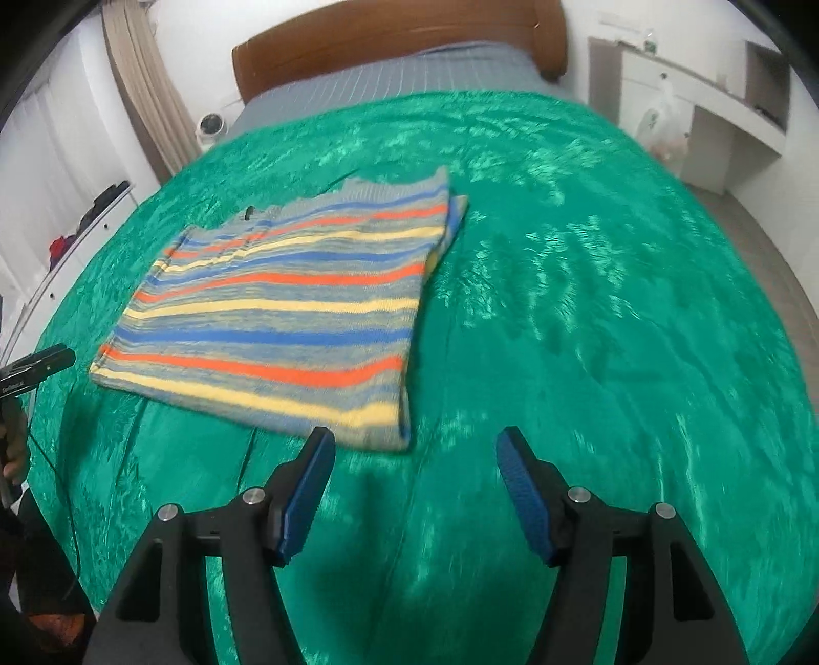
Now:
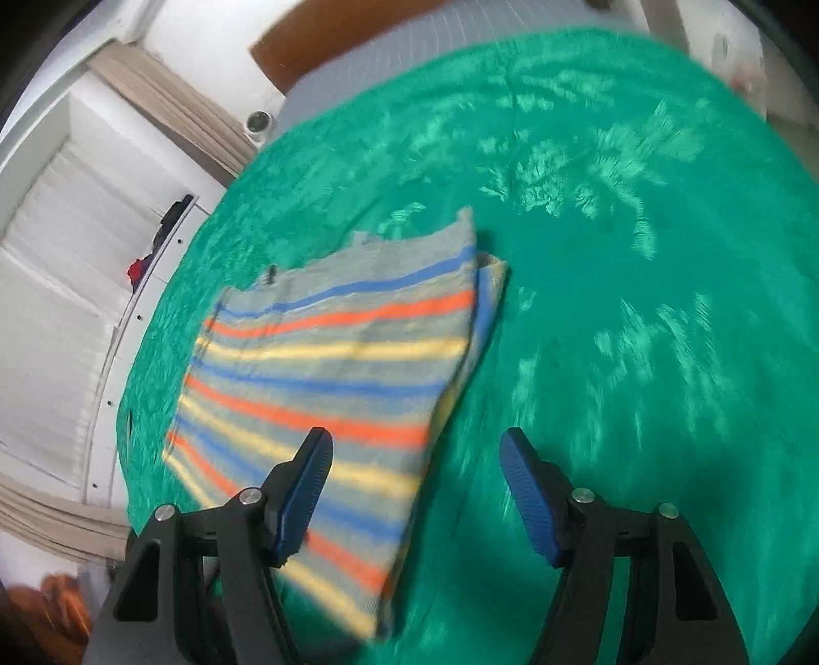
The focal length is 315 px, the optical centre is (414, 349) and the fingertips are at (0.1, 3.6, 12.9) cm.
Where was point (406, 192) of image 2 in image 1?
[381, 168]
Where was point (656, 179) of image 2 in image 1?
[565, 172]
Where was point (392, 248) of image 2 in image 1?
[380, 188]
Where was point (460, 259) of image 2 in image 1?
[438, 190]
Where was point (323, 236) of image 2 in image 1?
[302, 191]
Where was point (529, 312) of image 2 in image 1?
[483, 222]
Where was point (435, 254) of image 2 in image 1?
[417, 190]
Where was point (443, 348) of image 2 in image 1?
[427, 230]
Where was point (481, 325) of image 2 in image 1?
[452, 223]
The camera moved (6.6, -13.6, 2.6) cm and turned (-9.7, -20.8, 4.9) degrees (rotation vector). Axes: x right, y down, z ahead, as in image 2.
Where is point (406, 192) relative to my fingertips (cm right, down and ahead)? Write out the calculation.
Same point in image 1: (381, 168)
Lens distortion: too large to triangulate
Depth ≈ 27.3 cm
Right of the camera ≈ -0.7 cm
Down from the camera ≈ -15.0 cm
Offset = (right, down, depth) − fingertips = (-0.7, -15.0, 27.3) − (0.1, 3.6, 12.9) = (-0.8, -18.6, 14.4) cm
Between the fingers? no
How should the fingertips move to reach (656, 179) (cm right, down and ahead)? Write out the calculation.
Same point in image 1: (565, 172)
Lens distortion: too large to triangulate
Depth ≈ 14.1 cm
Right of the camera ≈ 16.4 cm
Down from the camera ≈ -11.6 cm
Offset = (right, down, depth) − fingertips = (16.4, -11.6, 14.1) − (0.1, 3.6, 12.9) = (16.3, -15.2, 1.2) cm
Between the fingers? no
